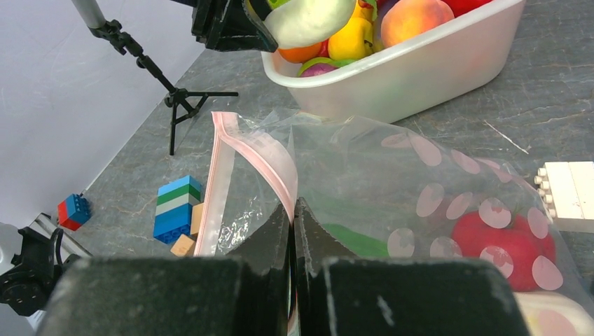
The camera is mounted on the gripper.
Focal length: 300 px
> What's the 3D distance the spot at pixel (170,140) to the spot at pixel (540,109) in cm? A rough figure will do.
61 cm.
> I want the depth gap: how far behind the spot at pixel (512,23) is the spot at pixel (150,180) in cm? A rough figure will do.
25 cm.
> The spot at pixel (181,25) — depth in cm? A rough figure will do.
84 cm.
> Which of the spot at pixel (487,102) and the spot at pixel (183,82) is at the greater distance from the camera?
The spot at pixel (183,82).
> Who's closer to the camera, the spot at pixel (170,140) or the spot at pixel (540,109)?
The spot at pixel (540,109).
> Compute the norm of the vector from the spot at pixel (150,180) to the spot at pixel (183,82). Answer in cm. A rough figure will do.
30 cm.
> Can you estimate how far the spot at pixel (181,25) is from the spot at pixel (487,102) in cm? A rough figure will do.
79 cm.
